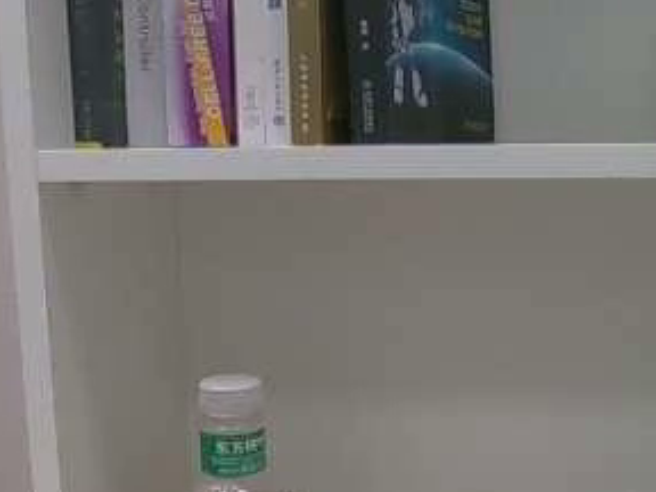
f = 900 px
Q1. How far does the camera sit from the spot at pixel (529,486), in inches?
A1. Approximately 28.8 inches.

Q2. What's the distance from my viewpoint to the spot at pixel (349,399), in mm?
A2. Approximately 751 millimeters.

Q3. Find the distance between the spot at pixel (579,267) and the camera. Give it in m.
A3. Approximately 0.709 meters.

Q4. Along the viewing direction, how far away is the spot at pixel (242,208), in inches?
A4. Approximately 29.6 inches.

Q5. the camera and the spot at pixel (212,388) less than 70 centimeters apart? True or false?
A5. True.

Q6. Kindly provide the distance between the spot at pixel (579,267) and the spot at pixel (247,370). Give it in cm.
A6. Approximately 28.0 centimeters.

